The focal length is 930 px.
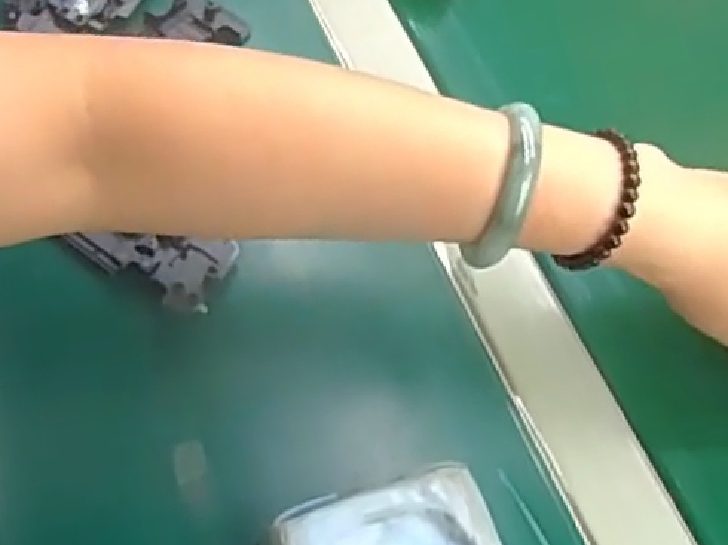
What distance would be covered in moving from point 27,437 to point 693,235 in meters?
0.376

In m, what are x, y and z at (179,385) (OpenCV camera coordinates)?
(-0.107, 0.064, 0.532)

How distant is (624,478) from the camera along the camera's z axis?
0.427 metres

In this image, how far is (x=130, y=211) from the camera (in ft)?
1.074

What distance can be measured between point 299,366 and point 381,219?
189mm

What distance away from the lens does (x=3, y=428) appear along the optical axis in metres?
0.535

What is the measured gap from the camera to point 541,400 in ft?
1.435

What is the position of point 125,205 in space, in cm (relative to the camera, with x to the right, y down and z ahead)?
(-8.6, -2.4, 32.4)

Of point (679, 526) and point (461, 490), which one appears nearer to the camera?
point (461, 490)

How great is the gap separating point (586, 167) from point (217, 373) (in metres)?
0.257

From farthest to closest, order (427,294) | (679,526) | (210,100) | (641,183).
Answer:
(427,294)
(679,526)
(641,183)
(210,100)

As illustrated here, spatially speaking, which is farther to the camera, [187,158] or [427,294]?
[427,294]

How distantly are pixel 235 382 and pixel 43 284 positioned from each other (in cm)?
12.4

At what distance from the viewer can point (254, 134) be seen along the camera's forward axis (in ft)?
1.029

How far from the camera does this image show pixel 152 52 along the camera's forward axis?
306 millimetres

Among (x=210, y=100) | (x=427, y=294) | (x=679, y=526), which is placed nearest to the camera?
(x=210, y=100)

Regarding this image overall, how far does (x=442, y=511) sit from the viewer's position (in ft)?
1.198

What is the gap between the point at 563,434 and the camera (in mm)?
432

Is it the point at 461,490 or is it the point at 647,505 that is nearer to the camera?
the point at 461,490

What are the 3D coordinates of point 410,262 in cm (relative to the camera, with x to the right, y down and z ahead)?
(2.2, -0.7, 49.1)

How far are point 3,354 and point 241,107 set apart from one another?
0.300 m

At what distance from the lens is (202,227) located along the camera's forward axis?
13.49 inches

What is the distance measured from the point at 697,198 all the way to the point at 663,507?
13.6 centimetres
